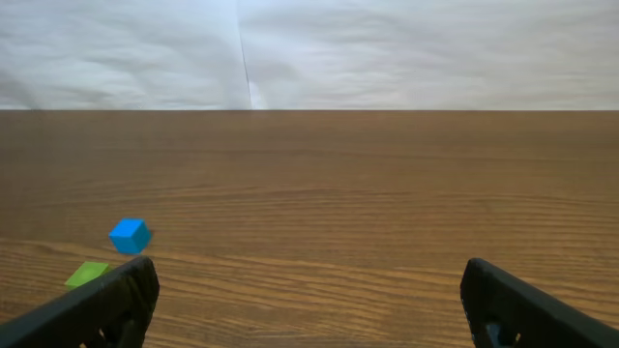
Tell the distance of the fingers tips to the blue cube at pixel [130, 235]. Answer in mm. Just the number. 300
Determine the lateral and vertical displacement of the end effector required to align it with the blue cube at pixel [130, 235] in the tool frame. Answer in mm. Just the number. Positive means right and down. -191, 137
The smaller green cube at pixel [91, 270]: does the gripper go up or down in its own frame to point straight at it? down
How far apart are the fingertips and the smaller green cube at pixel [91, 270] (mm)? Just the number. 280
